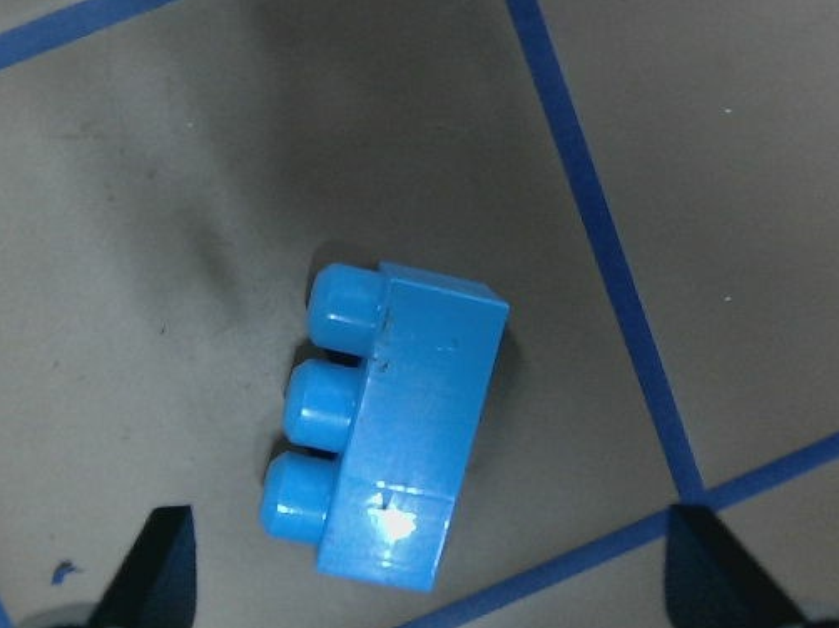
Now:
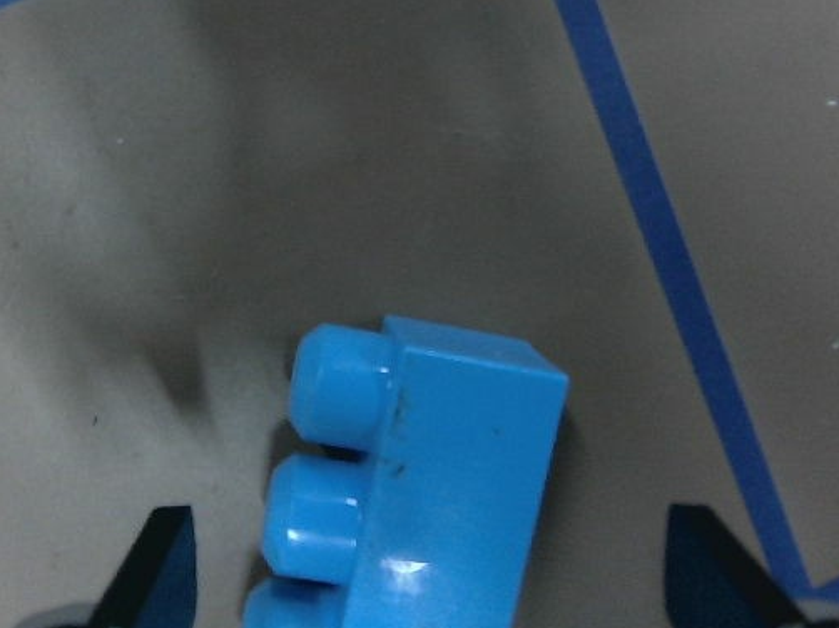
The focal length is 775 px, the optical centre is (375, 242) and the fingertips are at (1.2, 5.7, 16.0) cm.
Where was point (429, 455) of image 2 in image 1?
[406, 359]
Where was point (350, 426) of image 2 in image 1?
[350, 338]
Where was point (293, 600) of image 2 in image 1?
[303, 466]
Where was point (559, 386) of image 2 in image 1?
[502, 311]
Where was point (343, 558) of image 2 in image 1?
[340, 432]
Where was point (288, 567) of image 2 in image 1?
[301, 436]
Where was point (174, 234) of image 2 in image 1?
[227, 195]
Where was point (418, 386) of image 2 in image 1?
[400, 307]
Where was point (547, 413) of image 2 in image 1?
[493, 331]
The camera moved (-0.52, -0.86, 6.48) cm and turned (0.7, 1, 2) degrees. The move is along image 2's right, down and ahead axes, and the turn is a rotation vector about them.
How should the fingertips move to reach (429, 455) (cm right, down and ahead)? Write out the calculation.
In image 1: (406, 359)
Lens distortion: small
Without the rotation = (406, 359) rotated by (-0.7, -1, -2) degrees = (397, 368)
Disparity in y = 368 − 455 = -87 px
Pixels from centre = 368 − 242 = 126 px
Depth = (focal length × move down − pixels from centre × move ahead) ÷ disparity = (775 × (-0.86) − 126 × 6.48) ÷ (-87) = (-666.5 − 816.48) ÷ (-87) = -1482.98 ÷ (-87) = 17.0 cm
Right of the camera = (x − centre x) × depth ÷ focal length = (429 − 375) × 17.0 ÷ 775 = 1.2 cm
Down from the camera = (y − centre y) × depth ÷ focal length = (455 − 242) × 17.0 ÷ 775 = 4.7 cm
Offset = (right, down, depth) − fingertips = (1.2, 4.7, 17.0) − (1.2, 5.7, 16.0) = (0.0, -1.0, 1.0) cm
Would closing now pinch that exact spot? maybe
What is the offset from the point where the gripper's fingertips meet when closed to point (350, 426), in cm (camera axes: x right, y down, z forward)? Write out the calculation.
In image 1: (350, 338)
Lens distortion: small
Without the rotation = (350, 338) rotated by (-0.7, -1, -2) degrees = (340, 349)
Disparity in y = 349 − 426 = -77 px
Pixels from centre = 349 − 242 = 107 px
Depth = (focal length × move down − pixels from centre × move ahead) ÷ disparity = (775 × (-0.86) − 107 × 6.48) ÷ (-77) = (-666.5 − 693.36) ÷ (-77) = -1359.86 ÷ (-77) = 17.7 cm
Right of the camera = (x − centre x) × depth ÷ focal length = (350 − 375) × 17.7 ÷ 775 = -0.6 cm
Down from the camera = (y − centre y) × depth ÷ focal length = (426 − 242) × 17.7 ÷ 775 = 4.2 cm
Offset = (right, down, depth) − fingertips = (-0.6, 4.2, 17.7) − (1.2, 5.7, 16.0) = (-1.8, -1.5, 1.7) cm
Would closing now pinch that exact spot? no
